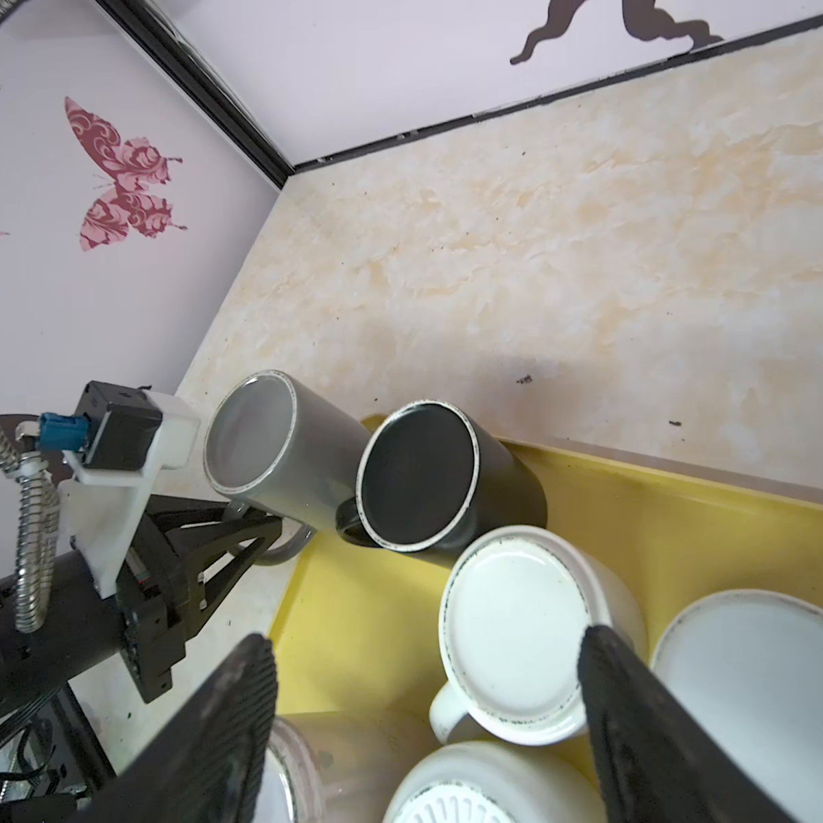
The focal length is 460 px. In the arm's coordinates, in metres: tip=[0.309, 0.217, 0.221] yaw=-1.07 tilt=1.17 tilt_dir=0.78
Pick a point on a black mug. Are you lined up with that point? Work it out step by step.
Black mug: at (446, 484)
Going straight down, the gripper lands at: (635, 704)
Error right in the image ≈ -0.050 m
Error up in the image ≈ 0.086 m
Image right, in the arm's axes = (cos(yaw), sin(yaw)) = (cos(-1.07), sin(-1.07)) = (0.480, -0.877)
Image up, in the arm's axes = (-sin(yaw), cos(yaw)) = (0.877, 0.480)
Move = error right * image right + error up * image up = -0.050 * (0.480, -0.877) + 0.086 * (0.877, 0.480) = (0.051, 0.085) m
Target = tip + move = (0.309, 0.217) + (0.051, 0.085) = (0.360, 0.302) m
Distance to move = sqrt(0.051^2 + 0.085^2) = 0.099 m
Lined up (within 0.02 m)? 0.099 >= 0.02, so no
